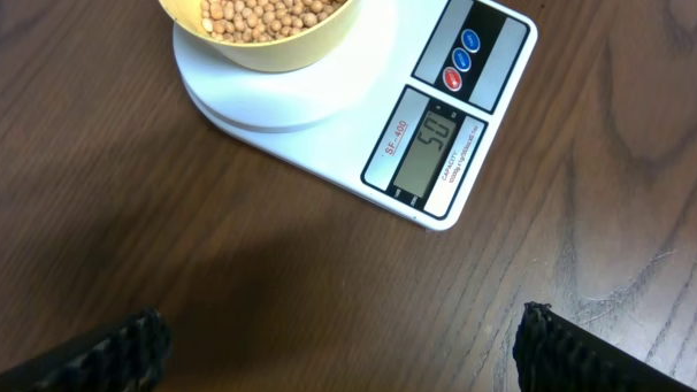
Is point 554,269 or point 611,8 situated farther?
point 611,8

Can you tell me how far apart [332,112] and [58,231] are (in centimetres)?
20.6

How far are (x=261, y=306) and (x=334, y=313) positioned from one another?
0.045 meters

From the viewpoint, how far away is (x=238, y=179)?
248 millimetres

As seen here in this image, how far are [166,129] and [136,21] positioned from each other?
3.84 inches

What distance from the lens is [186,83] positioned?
0.227 m

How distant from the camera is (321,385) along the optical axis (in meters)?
0.214

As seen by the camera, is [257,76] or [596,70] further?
[596,70]

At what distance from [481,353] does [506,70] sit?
0.170m

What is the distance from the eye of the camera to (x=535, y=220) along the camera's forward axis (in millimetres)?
225

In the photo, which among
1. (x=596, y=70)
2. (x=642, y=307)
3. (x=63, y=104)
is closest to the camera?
(x=642, y=307)

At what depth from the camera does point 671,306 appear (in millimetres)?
208

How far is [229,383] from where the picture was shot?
219 millimetres

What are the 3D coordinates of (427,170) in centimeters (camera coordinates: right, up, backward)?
(4.6, 1.5, -22.1)

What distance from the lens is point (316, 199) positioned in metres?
0.240

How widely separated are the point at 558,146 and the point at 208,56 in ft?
0.730

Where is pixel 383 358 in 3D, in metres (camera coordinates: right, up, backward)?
(0.020, -0.094, -0.215)

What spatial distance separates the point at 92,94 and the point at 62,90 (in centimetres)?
2.6

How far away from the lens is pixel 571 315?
0.212 metres

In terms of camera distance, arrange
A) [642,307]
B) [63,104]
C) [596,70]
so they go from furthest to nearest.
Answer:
[63,104], [596,70], [642,307]

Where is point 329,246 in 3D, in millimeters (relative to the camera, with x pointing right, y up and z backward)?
(-12, -31, -232)

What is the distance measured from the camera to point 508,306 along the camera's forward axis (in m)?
0.215

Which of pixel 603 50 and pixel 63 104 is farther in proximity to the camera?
pixel 63 104
